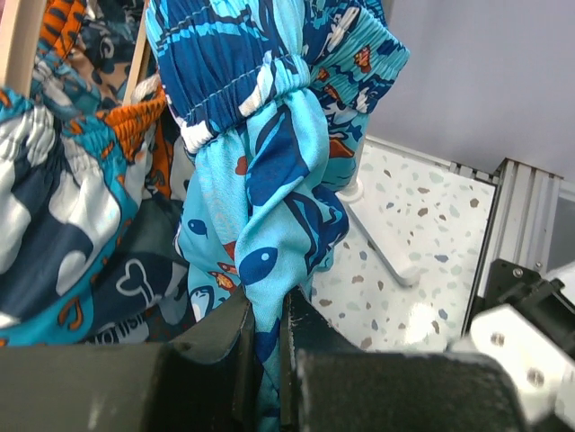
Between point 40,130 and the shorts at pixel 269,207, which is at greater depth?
Farther: point 40,130

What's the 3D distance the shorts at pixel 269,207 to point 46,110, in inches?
That's roughly 5.4 in.

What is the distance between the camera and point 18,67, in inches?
6.1 in from the camera.

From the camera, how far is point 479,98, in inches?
Point 479,98 sits about 21.5 in away.

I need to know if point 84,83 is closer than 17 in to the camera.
Yes

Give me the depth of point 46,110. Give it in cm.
I'd say 16.2 cm.

